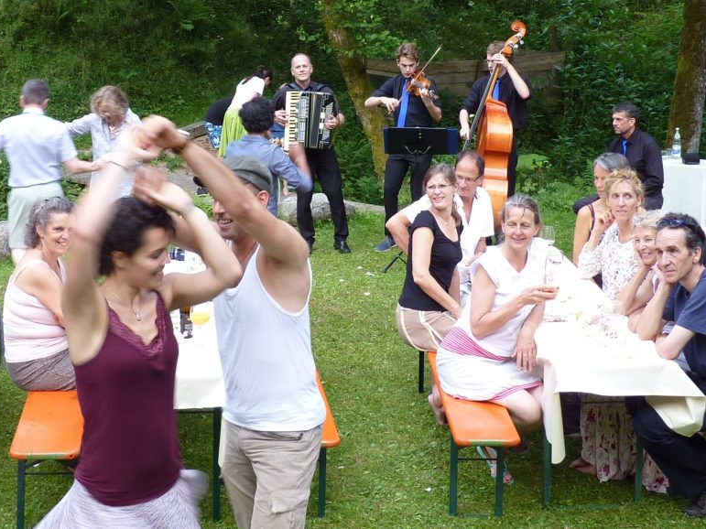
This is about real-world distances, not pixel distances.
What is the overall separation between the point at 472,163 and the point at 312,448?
11.9 ft

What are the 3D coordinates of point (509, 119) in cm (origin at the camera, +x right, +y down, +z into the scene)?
(138, -128, 838)

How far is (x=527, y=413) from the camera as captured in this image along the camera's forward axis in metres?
4.37

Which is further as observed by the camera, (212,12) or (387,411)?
(212,12)

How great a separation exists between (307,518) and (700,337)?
1.92 m

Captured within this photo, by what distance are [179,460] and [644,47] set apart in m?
13.5

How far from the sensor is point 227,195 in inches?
94.3

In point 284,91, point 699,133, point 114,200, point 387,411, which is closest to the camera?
point 114,200

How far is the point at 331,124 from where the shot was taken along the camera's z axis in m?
8.48

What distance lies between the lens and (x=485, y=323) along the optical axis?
4.48 metres

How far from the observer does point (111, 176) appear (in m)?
2.14

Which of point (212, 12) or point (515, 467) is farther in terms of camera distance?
point (212, 12)

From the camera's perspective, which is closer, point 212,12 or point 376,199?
point 376,199

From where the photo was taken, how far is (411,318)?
5269 millimetres

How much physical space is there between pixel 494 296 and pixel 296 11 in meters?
11.1

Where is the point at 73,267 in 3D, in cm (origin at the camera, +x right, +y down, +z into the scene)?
(-64, 1, 216)

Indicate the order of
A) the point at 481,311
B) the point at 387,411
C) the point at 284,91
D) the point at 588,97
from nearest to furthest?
the point at 481,311
the point at 387,411
the point at 284,91
the point at 588,97

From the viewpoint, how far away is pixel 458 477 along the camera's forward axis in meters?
4.69

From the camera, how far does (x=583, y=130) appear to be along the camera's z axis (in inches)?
539

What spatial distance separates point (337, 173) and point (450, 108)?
5.41m

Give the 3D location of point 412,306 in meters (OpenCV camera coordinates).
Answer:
(0.33, 0.23, 5.28)

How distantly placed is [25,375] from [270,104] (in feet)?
10.3

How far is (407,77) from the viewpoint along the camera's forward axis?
8.64 metres
